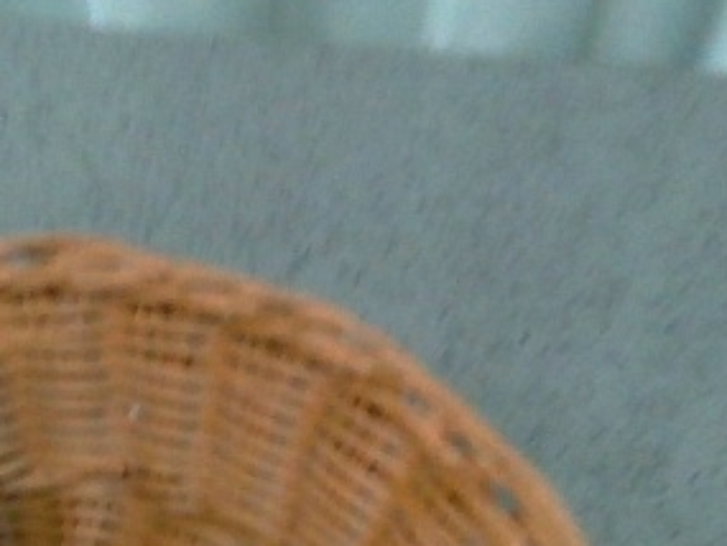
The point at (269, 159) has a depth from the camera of 37.5 centimetres.
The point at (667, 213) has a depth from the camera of 37.9 centimetres.
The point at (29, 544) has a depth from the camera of 24.2 centimetres.
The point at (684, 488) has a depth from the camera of 29.4 centimetres.
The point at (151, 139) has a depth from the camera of 37.6 centimetres.
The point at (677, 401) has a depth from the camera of 31.5 centimetres.
